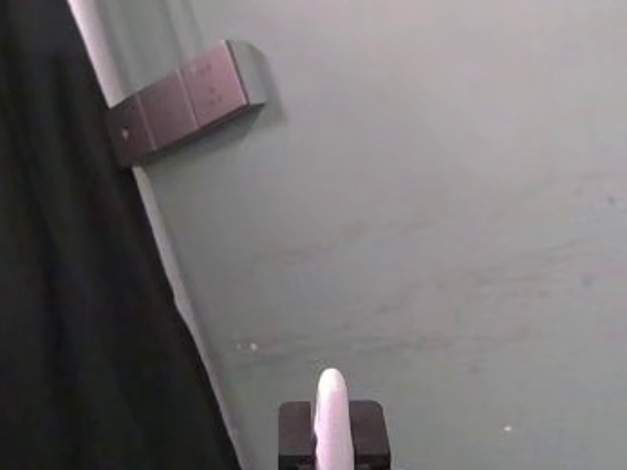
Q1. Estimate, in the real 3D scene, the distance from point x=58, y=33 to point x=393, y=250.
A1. 55.6 centimeters

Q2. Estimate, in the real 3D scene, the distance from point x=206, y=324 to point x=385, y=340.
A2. 28.5 centimeters

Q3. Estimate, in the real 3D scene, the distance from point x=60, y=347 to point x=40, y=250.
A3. 13.1 centimeters

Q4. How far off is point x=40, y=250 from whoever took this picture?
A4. 93.5 centimeters

